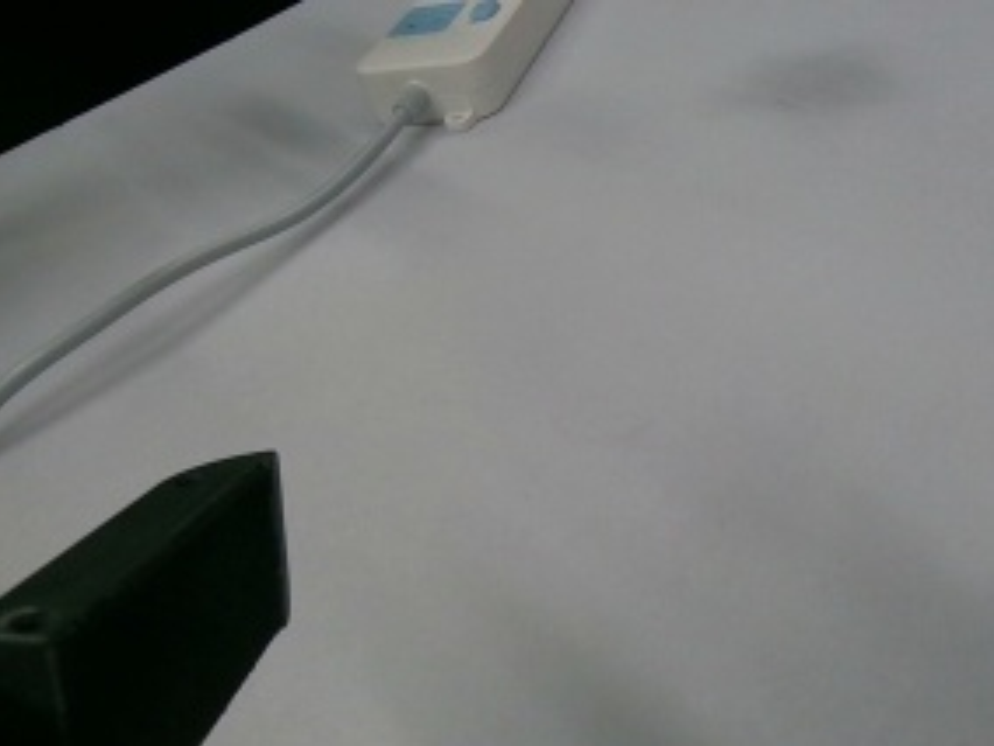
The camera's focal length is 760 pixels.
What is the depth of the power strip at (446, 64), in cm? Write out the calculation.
Real span ≈ 8.0 cm
Opposite edges: (358, 64), (530, 64)
Span in pixels = 530 - 358 = 172 px
Distance from the camera = focal length * real span / span in pixels = 760 * 8.0 / 172 = 35.3 cm
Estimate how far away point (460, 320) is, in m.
0.26
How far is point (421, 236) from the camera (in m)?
0.30
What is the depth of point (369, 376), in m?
0.25
